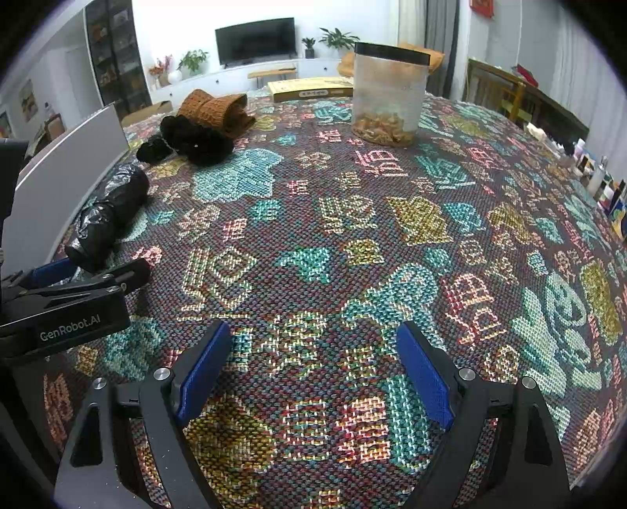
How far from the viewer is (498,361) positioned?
0.099m

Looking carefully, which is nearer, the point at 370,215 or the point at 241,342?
the point at 241,342

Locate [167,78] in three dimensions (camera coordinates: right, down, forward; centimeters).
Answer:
(-169.8, -215.1, 189.6)

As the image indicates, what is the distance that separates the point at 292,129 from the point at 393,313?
0.257 metres

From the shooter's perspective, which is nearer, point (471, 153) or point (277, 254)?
point (277, 254)

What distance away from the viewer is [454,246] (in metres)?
0.152

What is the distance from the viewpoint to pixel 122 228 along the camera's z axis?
0.586 feet

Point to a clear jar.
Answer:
(386, 94)

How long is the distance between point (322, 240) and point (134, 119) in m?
3.076

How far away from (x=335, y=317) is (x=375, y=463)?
7.9 centimetres

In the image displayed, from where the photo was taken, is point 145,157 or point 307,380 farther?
point 145,157

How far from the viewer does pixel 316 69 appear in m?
2.050

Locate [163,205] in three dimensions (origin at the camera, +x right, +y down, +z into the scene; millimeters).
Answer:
(-140, -52, 197)

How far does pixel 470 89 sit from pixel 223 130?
8.117ft

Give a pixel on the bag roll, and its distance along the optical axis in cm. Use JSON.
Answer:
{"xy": [108, 219], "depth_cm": 15.2}

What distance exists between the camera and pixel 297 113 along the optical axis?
1.050 feet

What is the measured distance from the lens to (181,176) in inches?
8.87

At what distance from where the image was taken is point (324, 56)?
200.0 cm

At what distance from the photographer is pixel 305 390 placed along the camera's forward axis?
10.2cm
